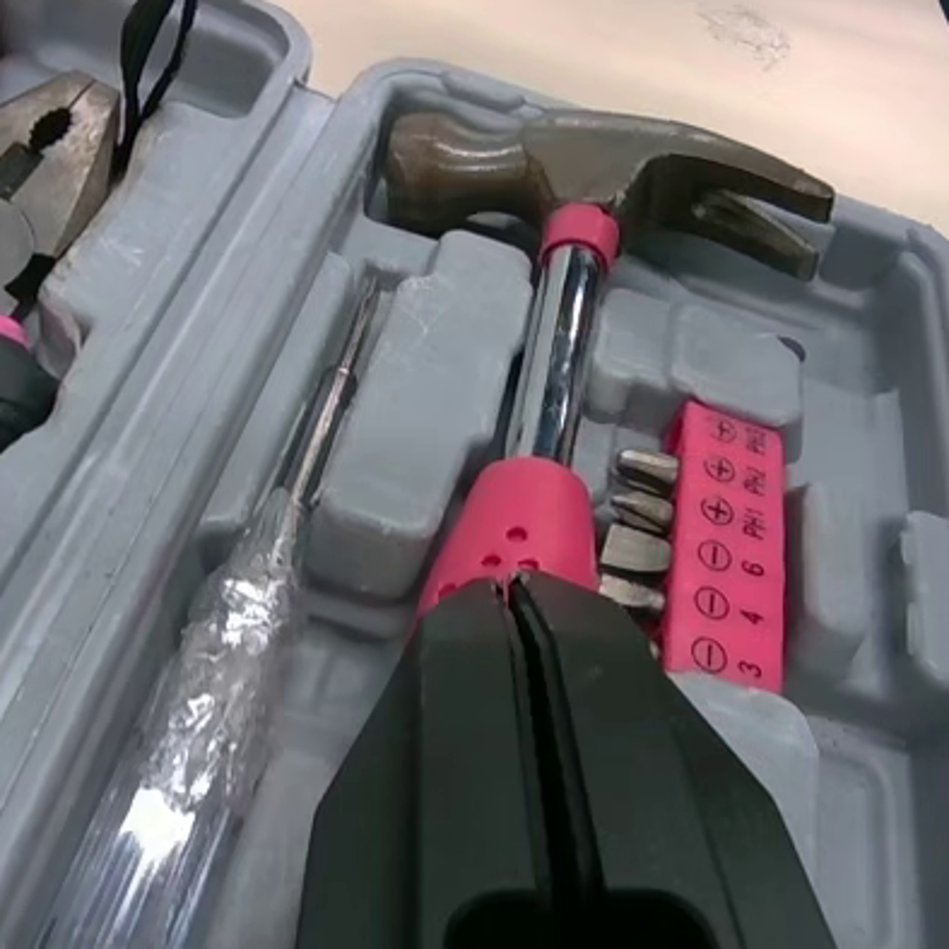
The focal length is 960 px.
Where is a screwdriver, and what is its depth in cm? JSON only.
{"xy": [179, 798], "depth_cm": 9.6}
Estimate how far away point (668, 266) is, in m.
0.17
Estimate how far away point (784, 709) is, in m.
0.11
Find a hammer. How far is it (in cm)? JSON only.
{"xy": [591, 179], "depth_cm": 15.7}
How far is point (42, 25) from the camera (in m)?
0.18
